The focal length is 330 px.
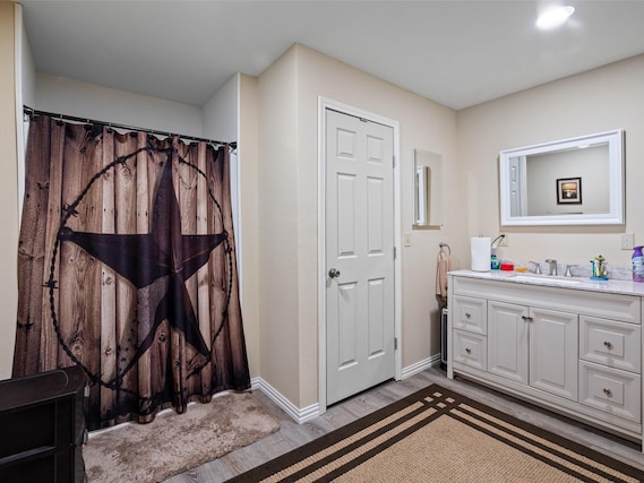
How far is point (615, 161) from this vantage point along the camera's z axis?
2.31 meters

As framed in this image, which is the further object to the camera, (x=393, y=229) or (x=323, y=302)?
(x=393, y=229)

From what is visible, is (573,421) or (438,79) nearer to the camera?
(573,421)

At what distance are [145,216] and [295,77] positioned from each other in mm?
1345

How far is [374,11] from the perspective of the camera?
72.5 inches

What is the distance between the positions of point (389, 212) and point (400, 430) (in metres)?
1.54

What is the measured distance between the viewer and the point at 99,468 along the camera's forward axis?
1767 mm

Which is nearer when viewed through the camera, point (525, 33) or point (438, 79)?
point (525, 33)

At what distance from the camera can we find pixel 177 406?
7.51ft

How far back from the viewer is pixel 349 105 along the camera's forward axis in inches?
94.6

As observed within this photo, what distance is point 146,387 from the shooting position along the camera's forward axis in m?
2.18

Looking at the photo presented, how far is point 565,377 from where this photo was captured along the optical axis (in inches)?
83.4

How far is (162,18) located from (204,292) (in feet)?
5.64

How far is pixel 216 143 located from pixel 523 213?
2.57 meters

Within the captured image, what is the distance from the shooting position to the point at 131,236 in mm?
2200

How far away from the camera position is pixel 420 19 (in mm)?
1903

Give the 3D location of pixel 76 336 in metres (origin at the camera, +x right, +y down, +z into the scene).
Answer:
(-1.46, 0.57, 2.02)

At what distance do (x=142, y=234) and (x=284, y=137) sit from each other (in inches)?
45.2

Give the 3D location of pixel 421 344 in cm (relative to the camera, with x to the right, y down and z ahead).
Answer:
(89, 92, 296)

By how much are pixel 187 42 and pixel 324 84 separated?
899mm

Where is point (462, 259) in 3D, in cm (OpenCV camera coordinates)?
(138, 18, 326)
